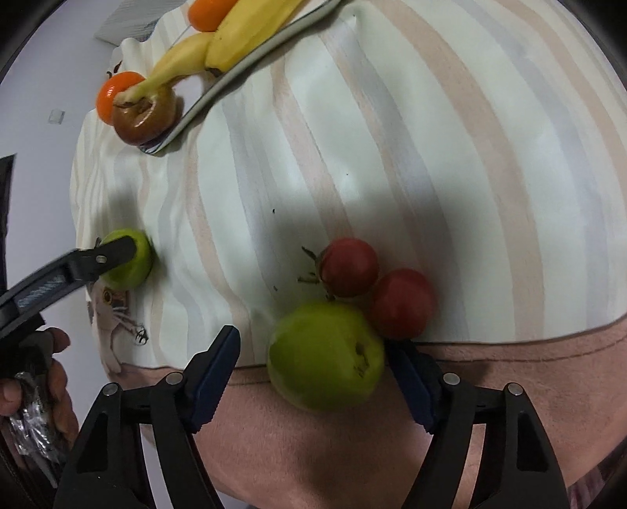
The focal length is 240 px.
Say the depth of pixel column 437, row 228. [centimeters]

Roughly 8.4 cm.

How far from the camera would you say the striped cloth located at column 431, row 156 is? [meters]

0.078 m, roughly.

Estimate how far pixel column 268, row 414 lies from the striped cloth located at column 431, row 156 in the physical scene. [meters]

Roughly 0.161 m in a straight line.

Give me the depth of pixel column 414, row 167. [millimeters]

The depth is 83 mm.

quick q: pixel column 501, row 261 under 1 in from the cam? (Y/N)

N

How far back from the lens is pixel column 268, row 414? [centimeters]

Pixel column 268, row 414 sits about 12.8 cm away.

